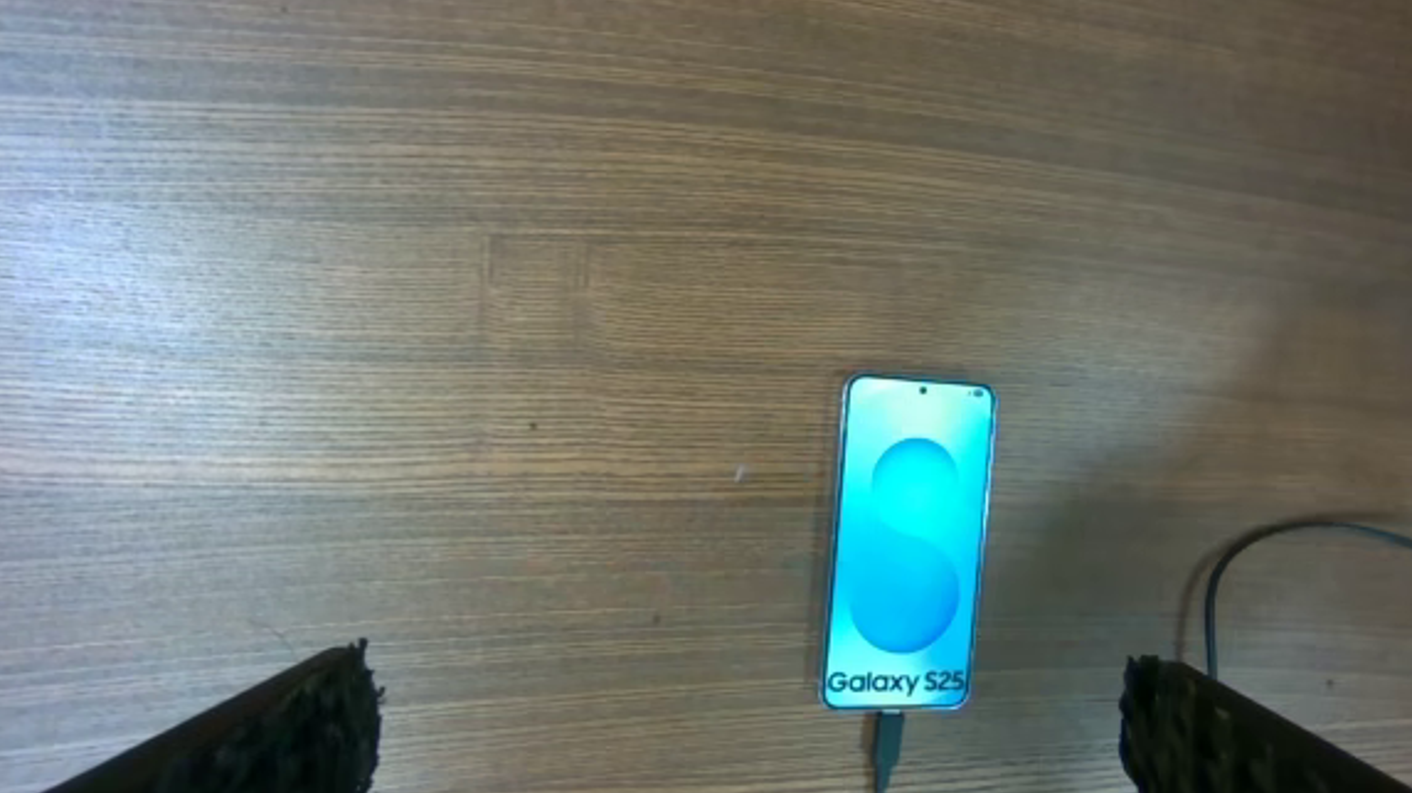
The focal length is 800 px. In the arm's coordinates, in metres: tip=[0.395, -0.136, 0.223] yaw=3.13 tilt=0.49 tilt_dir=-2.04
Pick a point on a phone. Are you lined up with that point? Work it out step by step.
Phone: pixel (915, 422)
Spot straight below the gripper: (628, 484)
Error right in the image: about 0.122 m
Error up in the image: about 0.025 m
Image right, in the arm's axes = (cos(yaw), sin(yaw)) = (cos(3.13), sin(3.13)) = (-1.000, 0.012)
Image up, in the arm's axes = (-sin(yaw), cos(yaw)) = (-0.012, -1.000)
Move = error right * image right + error up * image up = 0.122 * (-1.000, 0.012) + 0.025 * (-0.012, -1.000) = (-0.122, -0.024) m
Goal = tip + move = (0.395, -0.136) + (-0.122, -0.024) = (0.273, -0.160) m
Length of the move = sqrt((-0.122)^2 + (-0.024)^2) = 0.124 m
Lined up (within 0.02 m)? 0.124 >= 0.02, so no
